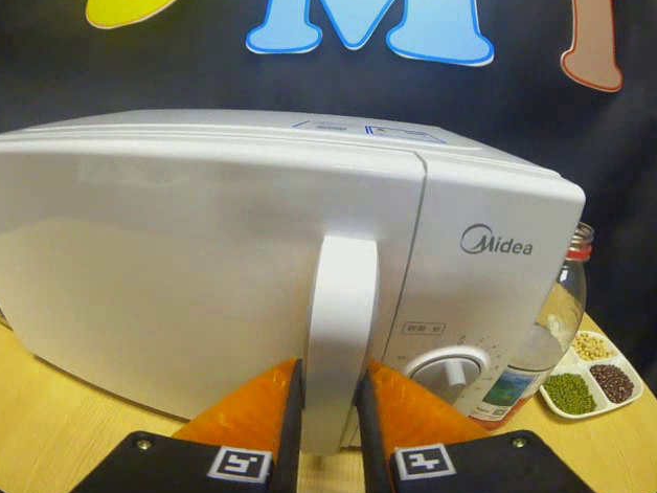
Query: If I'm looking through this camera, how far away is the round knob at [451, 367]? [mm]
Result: About 141 mm
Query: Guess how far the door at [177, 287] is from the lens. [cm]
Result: About 13.7 cm
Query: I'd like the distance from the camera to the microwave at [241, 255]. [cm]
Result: About 12.6 cm
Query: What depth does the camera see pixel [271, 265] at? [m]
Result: About 0.127 m
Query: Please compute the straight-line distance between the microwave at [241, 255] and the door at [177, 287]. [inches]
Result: About 1.5 in
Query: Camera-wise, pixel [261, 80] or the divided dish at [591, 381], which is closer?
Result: The divided dish at [591, 381]
